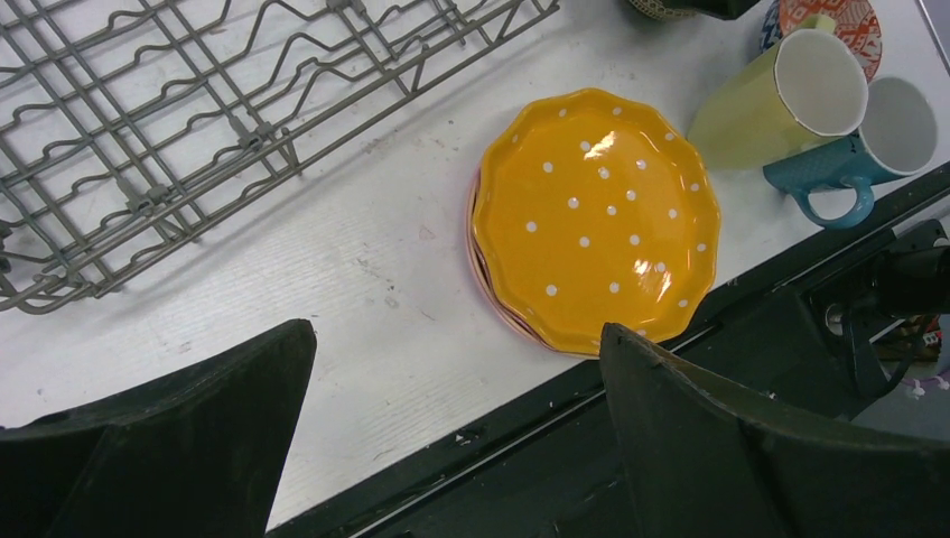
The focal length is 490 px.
Want the pale-yellow mug closer to the image centre? Push it from which side, right or left? right
Would it be wrong to say the pale-yellow mug is in the right half of the picture? no
